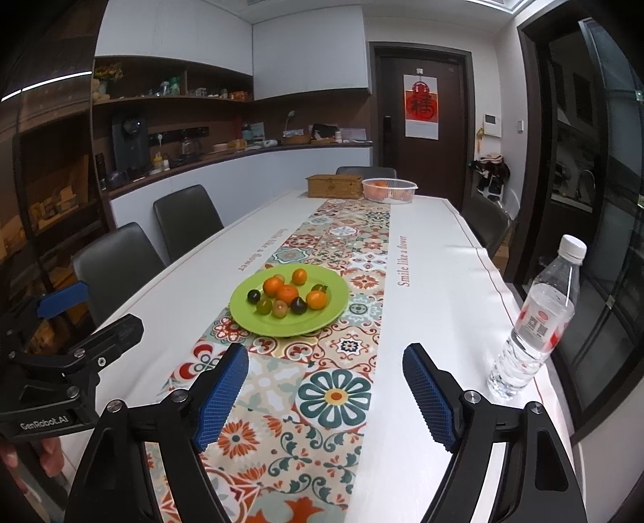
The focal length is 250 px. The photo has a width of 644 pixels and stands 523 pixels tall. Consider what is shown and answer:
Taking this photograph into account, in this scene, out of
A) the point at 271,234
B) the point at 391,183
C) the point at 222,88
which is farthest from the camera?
the point at 222,88

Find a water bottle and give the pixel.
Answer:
[535, 317]

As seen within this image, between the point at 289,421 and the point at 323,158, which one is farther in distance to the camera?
the point at 323,158

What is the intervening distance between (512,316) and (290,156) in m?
2.068

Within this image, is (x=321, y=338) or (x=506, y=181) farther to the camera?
(x=506, y=181)

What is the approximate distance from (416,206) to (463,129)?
5.570 feet

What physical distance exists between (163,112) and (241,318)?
176.5 cm

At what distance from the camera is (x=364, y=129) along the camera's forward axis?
1934mm

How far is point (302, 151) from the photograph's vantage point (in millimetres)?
1934

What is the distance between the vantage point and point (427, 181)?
2.208m

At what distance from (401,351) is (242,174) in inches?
67.52

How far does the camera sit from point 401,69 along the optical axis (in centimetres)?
168.2

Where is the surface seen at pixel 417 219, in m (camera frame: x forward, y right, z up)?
(0.839, 0.330, 0.207)

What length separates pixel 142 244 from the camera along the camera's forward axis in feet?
2.662

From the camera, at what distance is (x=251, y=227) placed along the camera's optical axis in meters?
0.843

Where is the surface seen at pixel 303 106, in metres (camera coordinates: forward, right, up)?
(1.932, -0.210, 1.613)

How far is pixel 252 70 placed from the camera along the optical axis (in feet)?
5.169

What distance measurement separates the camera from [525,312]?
20.2 centimetres
